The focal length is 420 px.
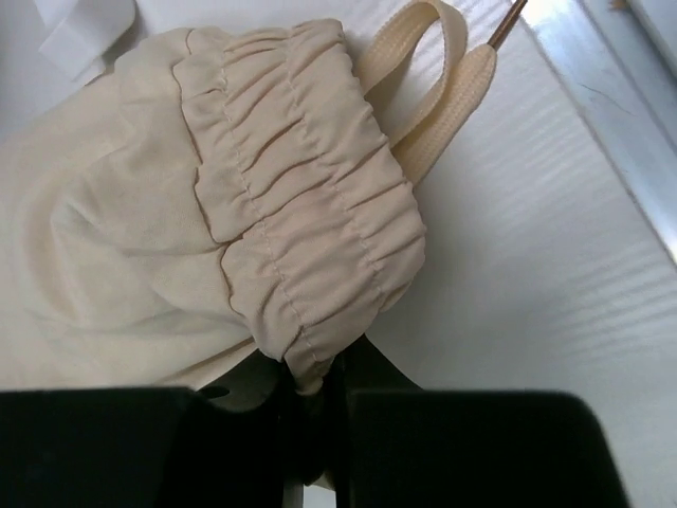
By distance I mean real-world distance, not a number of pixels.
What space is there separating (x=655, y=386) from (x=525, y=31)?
0.366ft

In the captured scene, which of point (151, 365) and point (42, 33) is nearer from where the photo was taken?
point (151, 365)

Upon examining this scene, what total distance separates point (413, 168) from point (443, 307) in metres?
0.049

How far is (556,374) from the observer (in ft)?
0.447

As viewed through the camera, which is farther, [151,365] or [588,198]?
[151,365]

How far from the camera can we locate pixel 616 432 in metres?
0.134

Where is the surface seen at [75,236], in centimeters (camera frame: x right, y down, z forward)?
(-8.7, -0.7, 13.7)

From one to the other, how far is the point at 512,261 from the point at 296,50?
8.9 centimetres

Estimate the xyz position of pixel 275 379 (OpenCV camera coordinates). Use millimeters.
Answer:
(-13, 24, 81)

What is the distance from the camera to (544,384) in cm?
13.9

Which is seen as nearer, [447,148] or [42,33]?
[447,148]

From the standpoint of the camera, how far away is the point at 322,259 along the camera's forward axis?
0.096 m

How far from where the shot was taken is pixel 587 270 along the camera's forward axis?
0.124 m

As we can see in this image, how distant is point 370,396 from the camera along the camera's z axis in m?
0.033

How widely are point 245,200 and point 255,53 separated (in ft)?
0.132

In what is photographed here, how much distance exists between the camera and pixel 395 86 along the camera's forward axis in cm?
13.1

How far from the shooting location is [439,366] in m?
0.153

